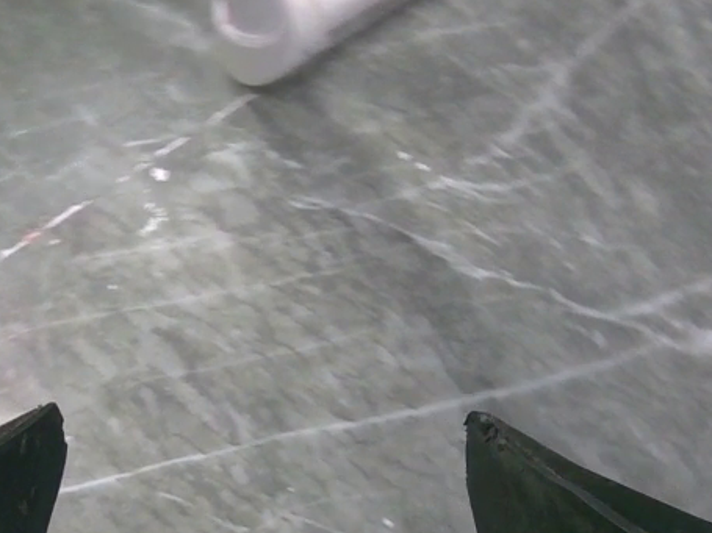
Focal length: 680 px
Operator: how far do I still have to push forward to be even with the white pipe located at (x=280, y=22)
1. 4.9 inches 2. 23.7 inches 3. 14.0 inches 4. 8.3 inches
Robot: 4
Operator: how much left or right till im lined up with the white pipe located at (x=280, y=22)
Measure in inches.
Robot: 0.1 inches right
